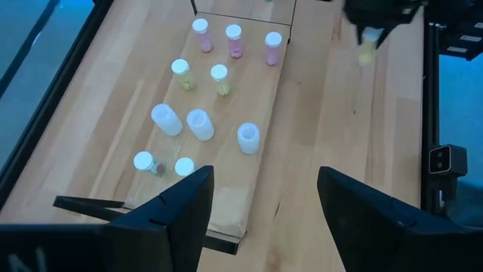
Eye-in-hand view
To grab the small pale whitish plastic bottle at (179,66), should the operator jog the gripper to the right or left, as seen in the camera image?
Left.
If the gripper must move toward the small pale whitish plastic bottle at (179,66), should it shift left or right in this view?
Left.
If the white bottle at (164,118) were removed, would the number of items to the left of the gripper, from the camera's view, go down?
Yes.
